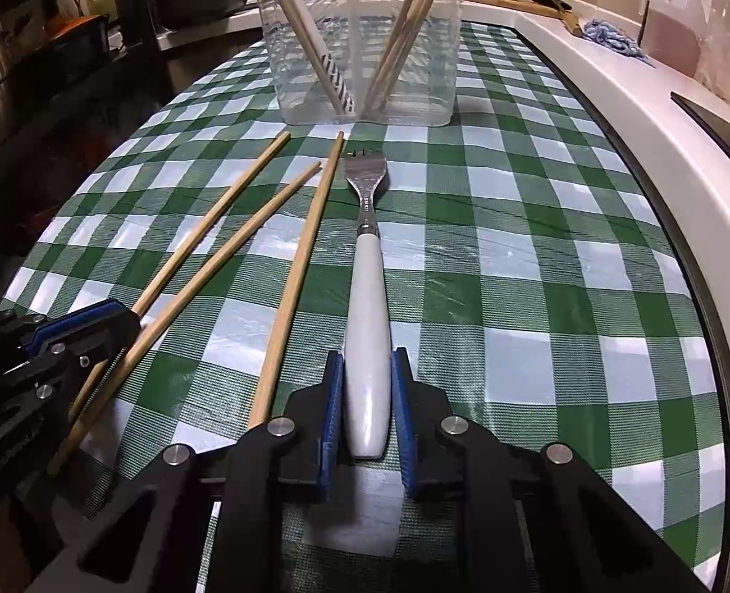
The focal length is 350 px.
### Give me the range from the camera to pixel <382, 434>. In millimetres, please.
109 mm.

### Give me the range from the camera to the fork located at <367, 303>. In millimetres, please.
135 mm.

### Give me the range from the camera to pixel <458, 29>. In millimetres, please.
180 mm.

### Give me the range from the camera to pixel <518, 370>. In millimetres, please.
126 mm.

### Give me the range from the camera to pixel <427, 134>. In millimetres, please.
231 mm.

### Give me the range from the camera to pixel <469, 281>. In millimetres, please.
152 mm.

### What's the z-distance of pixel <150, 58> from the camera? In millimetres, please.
562 mm.

